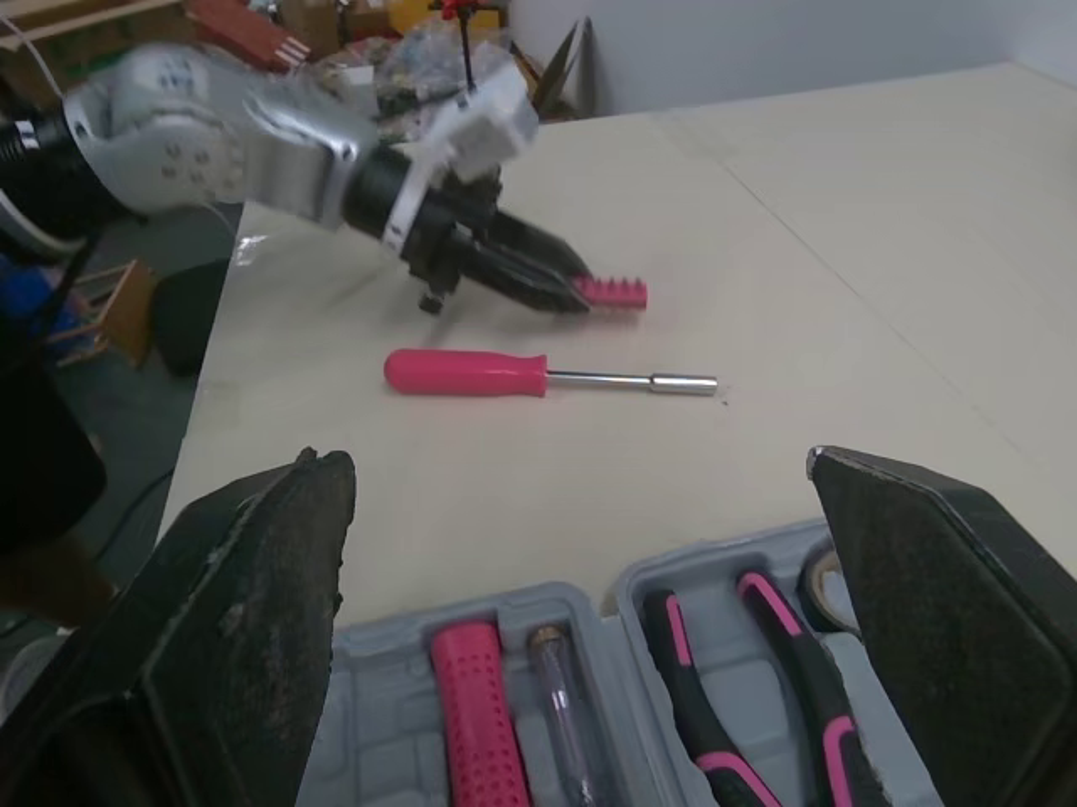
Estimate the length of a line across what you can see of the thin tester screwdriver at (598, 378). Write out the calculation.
Physical span ≈ 17.6 cm
Endpoints: (384, 370), (717, 383)
Span in pixels = √((717 − 384)² + (383 − 370)²) = 333 px
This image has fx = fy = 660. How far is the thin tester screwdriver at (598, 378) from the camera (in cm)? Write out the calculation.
Distance from the camera = focal length × physical span ÷ span in pixels = 660 × 17.6 ÷ 333 = 34.9 cm
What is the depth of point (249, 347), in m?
0.390
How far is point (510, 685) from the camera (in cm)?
22.7
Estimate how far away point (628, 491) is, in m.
0.301
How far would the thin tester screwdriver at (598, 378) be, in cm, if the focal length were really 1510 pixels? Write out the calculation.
Distance from the camera = focal length × physical span ÷ span in pixels = 1510 × 17.6 ÷ 333 = 79.8 cm
